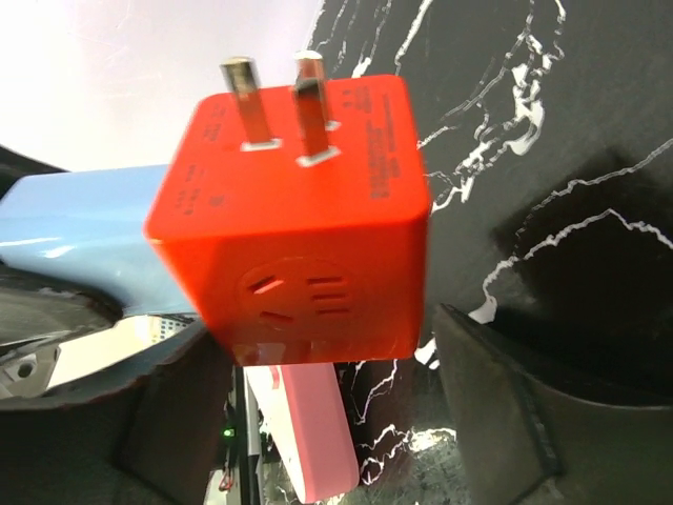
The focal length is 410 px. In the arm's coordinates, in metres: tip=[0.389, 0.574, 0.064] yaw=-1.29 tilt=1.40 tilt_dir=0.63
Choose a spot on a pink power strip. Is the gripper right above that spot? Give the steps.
Pink power strip: at (298, 397)
Going straight down, the gripper lands at: (437, 319)
Error right in the picture ≈ -0.079 m
Error up in the picture ≈ -0.030 m
Picture right, in the arm's axes = (cos(yaw), sin(yaw)) = (cos(-1.29), sin(-1.29)) = (0.277, -0.961)
Picture up, in the arm's axes = (-sin(yaw), cos(yaw)) = (0.961, 0.277)
Move = error right * picture right + error up * picture up = -0.079 * (0.277, -0.961) + (-0.030) * (0.961, 0.277) = (-0.051, 0.068) m
New position = tip + move = (0.389, 0.574) + (-0.051, 0.068) = (0.338, 0.642) m
Length of the move = sqrt((-0.051)^2 + 0.068^2) = 0.085 m
Lined up (within 0.02 m)? 0.085 >= 0.02, so no
